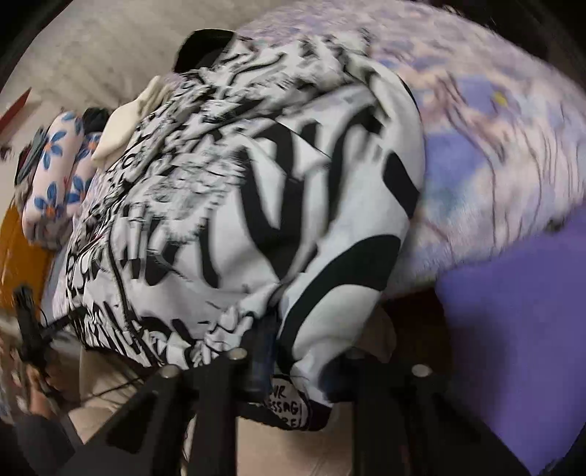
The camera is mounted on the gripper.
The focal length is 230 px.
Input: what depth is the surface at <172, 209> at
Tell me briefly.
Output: 13.6 centimeters or so.
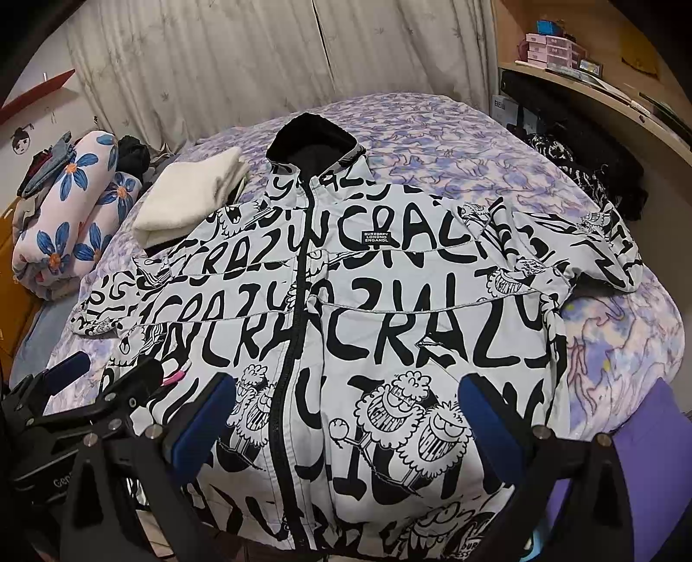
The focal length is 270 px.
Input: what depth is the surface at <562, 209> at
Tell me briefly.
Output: 38.5 centimeters or so.
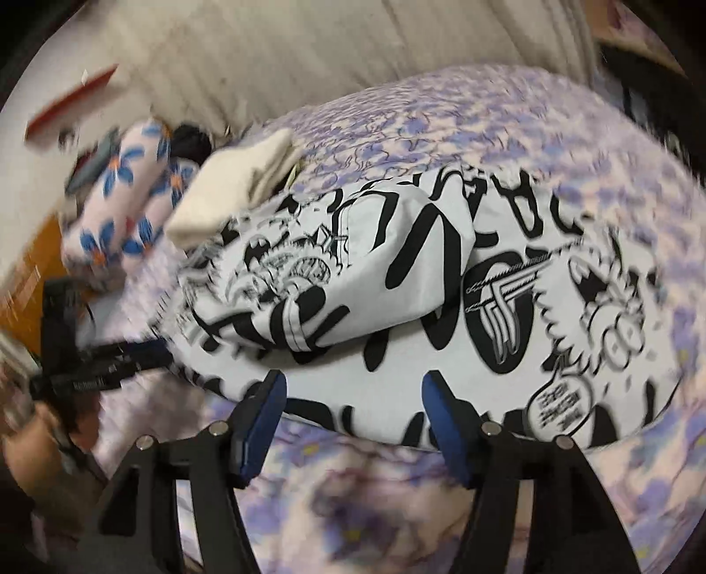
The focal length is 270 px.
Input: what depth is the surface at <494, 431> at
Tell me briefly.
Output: 6.9 centimeters or so.
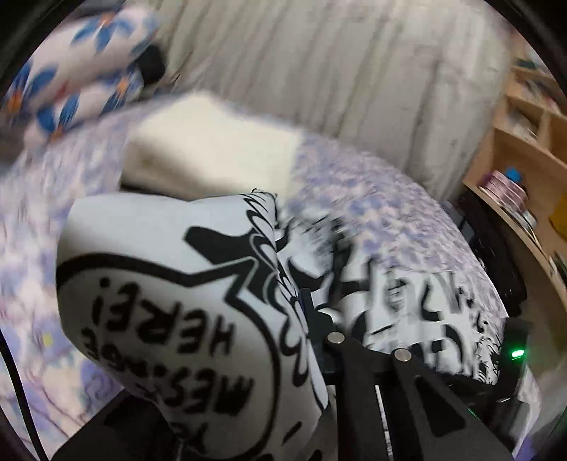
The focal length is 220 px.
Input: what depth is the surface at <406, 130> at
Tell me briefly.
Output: 108.4 centimeters or so.
